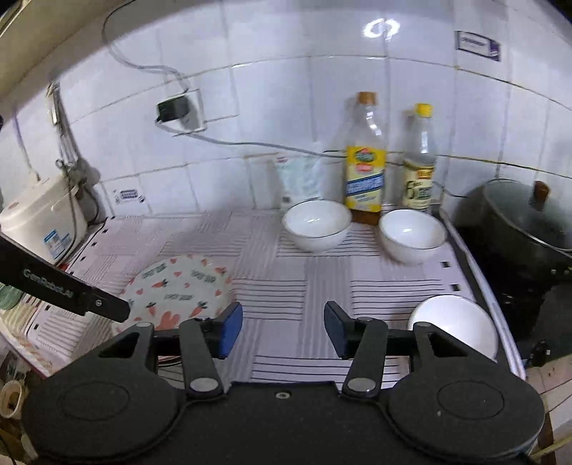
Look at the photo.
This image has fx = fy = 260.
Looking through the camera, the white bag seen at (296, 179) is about 52.0 cm away.
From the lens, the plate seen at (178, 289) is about 40.0 cm away.
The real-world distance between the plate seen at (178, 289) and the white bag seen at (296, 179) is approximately 30.6 cm.
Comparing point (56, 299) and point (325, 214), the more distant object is point (325, 214).
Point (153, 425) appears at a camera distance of 4.0 cm.
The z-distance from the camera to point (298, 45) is 38.9 cm.
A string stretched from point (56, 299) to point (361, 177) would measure 48.3 cm.
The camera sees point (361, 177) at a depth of 46.9 cm.
